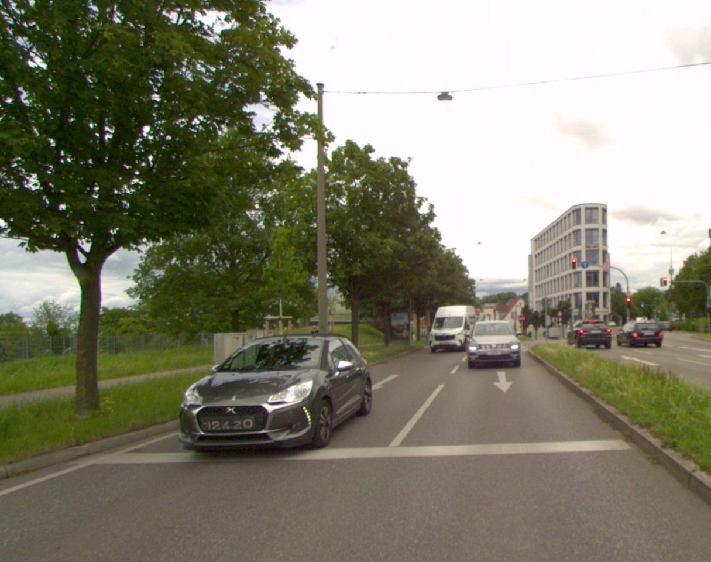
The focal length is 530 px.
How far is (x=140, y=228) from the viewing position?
31.7 ft

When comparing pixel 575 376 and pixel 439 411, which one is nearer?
pixel 439 411

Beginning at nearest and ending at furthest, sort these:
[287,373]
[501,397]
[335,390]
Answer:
[335,390], [287,373], [501,397]

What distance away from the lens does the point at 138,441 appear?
8.71 meters

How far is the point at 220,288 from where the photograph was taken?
31660mm

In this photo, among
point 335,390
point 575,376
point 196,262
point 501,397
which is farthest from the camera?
point 196,262

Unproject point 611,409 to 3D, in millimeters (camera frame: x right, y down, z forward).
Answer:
(4075, 2039, 7652)

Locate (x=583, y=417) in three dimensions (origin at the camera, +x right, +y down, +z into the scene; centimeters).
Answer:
(384, 230, 825)

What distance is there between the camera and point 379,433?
27.5 feet

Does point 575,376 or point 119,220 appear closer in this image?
point 119,220

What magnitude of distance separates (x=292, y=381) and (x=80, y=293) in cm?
454

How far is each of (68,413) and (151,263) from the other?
23270mm

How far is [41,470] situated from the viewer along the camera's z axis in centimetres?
726

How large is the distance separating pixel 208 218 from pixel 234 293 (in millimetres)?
20897

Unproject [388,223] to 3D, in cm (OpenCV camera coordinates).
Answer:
(179, -263, 2550)

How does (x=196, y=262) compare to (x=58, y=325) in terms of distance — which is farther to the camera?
(x=58, y=325)

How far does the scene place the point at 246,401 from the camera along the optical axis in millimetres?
6714

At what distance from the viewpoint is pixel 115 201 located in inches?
355

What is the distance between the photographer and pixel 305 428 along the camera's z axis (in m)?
6.70

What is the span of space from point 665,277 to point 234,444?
58.8m

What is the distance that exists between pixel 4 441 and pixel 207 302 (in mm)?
22306

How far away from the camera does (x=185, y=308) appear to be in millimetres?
33390

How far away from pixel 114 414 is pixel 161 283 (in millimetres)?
22604
